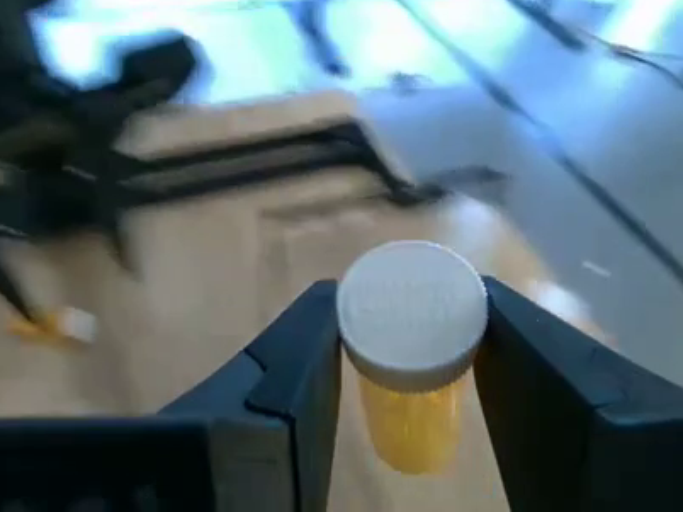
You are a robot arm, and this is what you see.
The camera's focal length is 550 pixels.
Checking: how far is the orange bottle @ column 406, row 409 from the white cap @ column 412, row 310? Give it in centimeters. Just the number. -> 2.1
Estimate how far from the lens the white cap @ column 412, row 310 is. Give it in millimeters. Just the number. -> 91
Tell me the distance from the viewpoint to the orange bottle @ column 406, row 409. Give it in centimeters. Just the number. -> 9.9
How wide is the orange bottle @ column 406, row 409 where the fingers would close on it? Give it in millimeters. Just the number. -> 20
